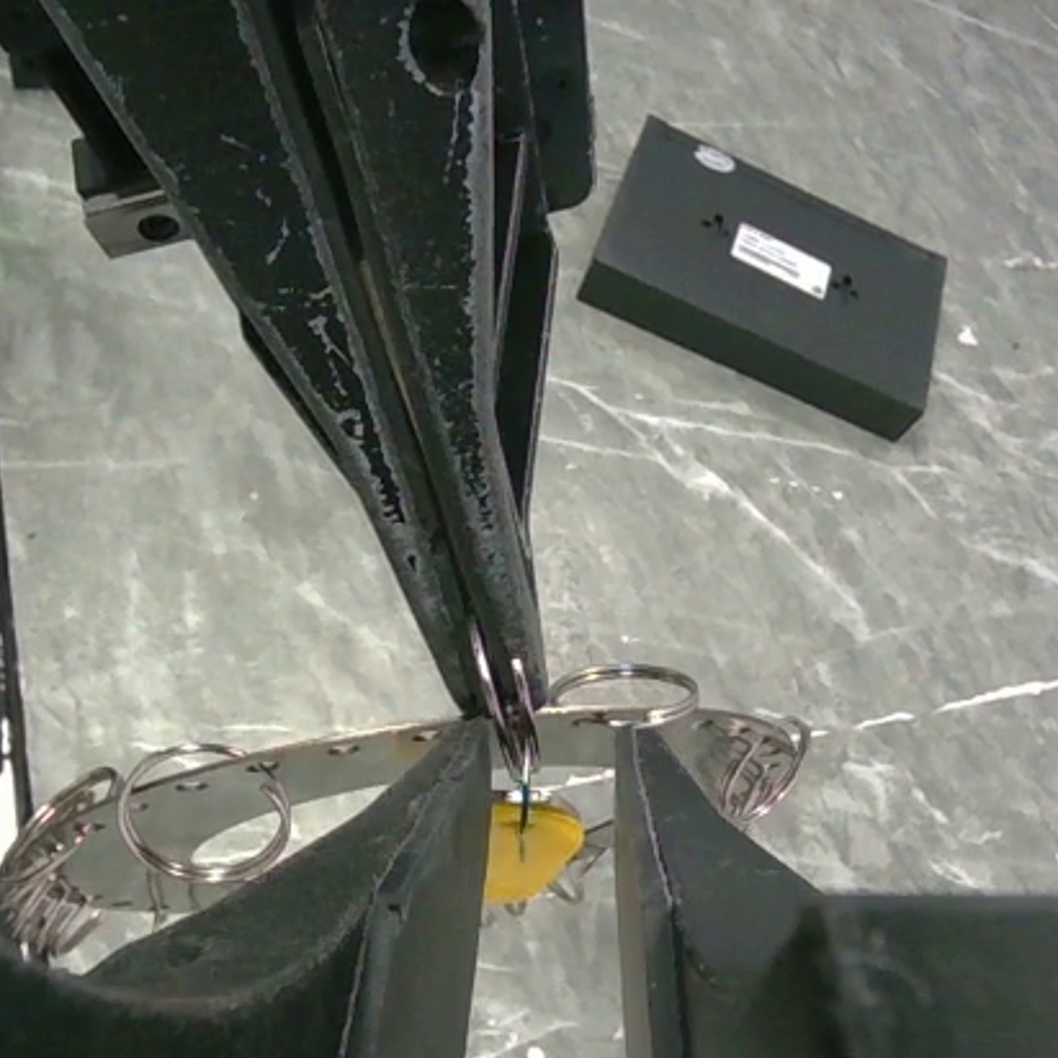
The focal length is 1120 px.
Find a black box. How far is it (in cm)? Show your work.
Location: (740, 269)
Edges: (614, 207), (933, 352)
Size in the image = √((933 - 614)² + (352 - 207)²) = 350 px
True size ≈ 15.7 cm
Depth = focal length × true size / size in the image = 1120 × 15.7 / 350 = 50.2 cm
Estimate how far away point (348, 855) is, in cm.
9.8
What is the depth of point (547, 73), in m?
0.156
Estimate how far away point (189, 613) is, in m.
0.374
